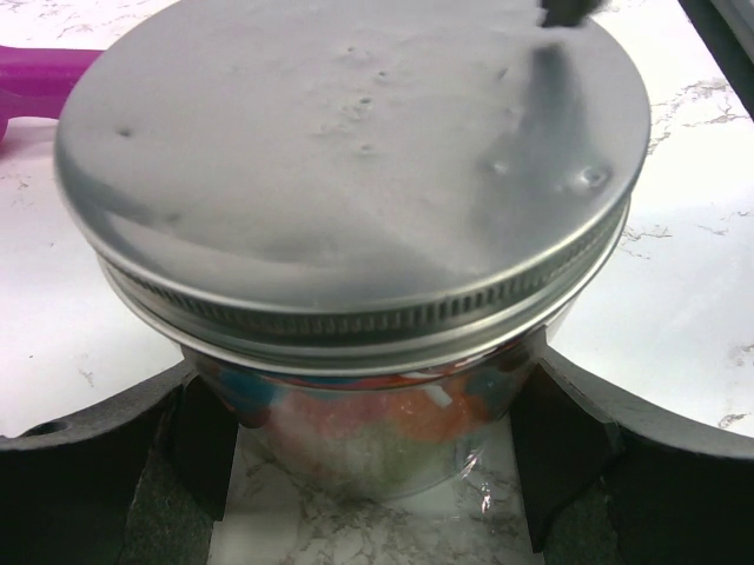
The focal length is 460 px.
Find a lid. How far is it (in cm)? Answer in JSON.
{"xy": [333, 187], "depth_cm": 5.3}
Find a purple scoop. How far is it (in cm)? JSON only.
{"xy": [38, 77], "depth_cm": 17.9}
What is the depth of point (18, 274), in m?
0.159
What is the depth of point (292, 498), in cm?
12.2
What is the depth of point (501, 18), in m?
0.074
